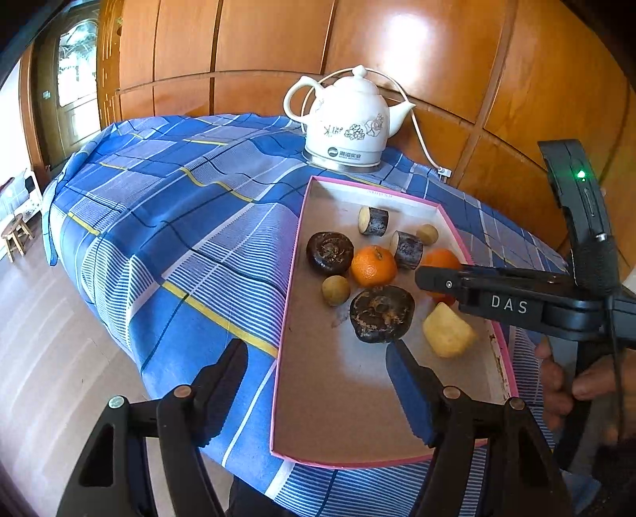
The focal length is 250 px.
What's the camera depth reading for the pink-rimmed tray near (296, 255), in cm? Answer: ~20.2 cm.
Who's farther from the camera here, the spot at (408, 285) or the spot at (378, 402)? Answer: The spot at (408, 285).
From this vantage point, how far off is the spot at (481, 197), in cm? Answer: ~48.1 cm.
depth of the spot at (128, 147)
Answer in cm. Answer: ~43.4 cm.
